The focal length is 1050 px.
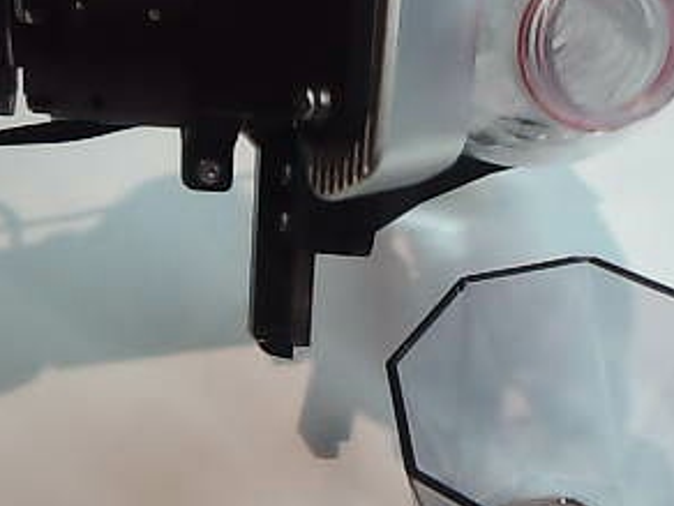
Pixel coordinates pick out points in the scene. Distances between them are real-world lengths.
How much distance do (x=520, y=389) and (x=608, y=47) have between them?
0.113 metres

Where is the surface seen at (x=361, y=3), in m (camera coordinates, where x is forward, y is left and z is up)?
(0.189, -0.004, 0.043)

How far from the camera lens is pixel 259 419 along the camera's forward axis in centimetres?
36.2

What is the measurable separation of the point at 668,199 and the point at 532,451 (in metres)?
0.147

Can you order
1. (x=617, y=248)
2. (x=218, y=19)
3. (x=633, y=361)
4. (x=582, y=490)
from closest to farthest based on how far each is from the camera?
1. (x=218, y=19)
2. (x=633, y=361)
3. (x=582, y=490)
4. (x=617, y=248)

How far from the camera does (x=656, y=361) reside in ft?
0.863

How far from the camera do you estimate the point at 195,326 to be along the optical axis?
39.7 centimetres

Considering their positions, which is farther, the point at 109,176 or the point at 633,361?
the point at 109,176

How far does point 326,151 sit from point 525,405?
0.124 meters

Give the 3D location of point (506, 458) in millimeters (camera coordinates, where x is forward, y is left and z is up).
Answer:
(309, -51, -61)

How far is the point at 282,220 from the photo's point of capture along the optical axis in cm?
25.8

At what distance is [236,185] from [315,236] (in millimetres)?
194

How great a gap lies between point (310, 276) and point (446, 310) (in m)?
0.036

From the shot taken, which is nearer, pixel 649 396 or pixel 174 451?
pixel 649 396

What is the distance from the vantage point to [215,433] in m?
0.361

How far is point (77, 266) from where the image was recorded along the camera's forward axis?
0.428 meters

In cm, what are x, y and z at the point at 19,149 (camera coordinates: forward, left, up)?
(48.7, 14.5, 4.7)

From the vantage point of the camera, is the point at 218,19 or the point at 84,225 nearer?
the point at 218,19

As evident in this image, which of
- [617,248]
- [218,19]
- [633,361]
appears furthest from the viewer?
[617,248]

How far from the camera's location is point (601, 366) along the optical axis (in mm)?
276

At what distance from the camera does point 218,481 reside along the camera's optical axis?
34.7 centimetres

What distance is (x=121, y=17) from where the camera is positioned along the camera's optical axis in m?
0.249

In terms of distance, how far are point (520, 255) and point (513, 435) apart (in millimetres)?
113
